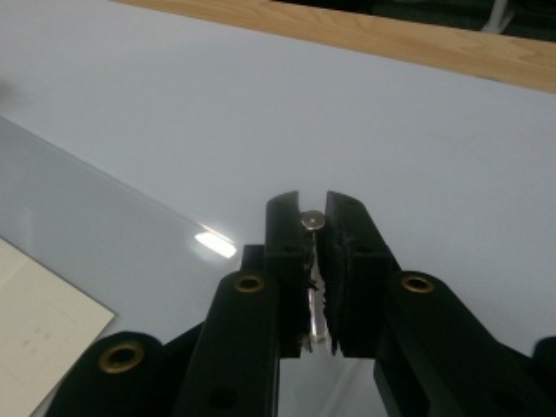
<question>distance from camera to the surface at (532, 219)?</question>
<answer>16.0 cm</answer>
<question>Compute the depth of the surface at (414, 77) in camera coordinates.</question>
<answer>23.5 cm</answer>
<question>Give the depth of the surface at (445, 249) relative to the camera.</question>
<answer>15.6 cm</answer>
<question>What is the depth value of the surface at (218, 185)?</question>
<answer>19.7 cm</answer>
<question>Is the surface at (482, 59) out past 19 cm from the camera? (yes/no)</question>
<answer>yes</answer>
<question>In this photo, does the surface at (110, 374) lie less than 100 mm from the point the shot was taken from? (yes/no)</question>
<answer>yes</answer>
